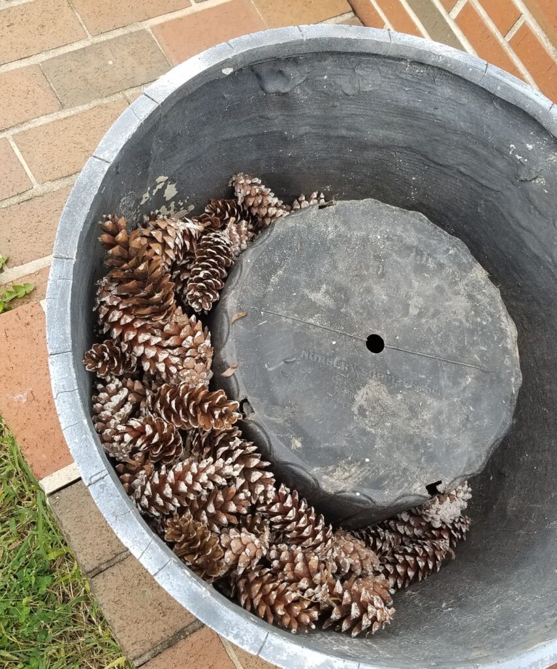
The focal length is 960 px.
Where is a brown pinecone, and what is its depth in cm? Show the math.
Pixel: (175, 483)
Opposite edges: (130, 496), (237, 468)
Apparent span = sqrt((237 - 130)^2 + (496 - 468)^2) = 111 px
Real span ≈ 12.2 cm
Depth = focal length * real span / apparent span = 960 * 12.2 / 111 = 105.5 cm
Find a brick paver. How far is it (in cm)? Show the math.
Pixel: (105, 67)
Opposite edges: (50, 82), (161, 51)
Apparent span = sqrt((161 - 50)^2 + (82 - 51)^2) = 115 px
Real span ≈ 18.9 cm
Depth = focal length * real span / apparent span = 960 * 18.9 / 115 = 157.8 cm
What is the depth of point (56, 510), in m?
1.347
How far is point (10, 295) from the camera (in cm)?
142.4
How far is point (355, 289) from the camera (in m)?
1.218
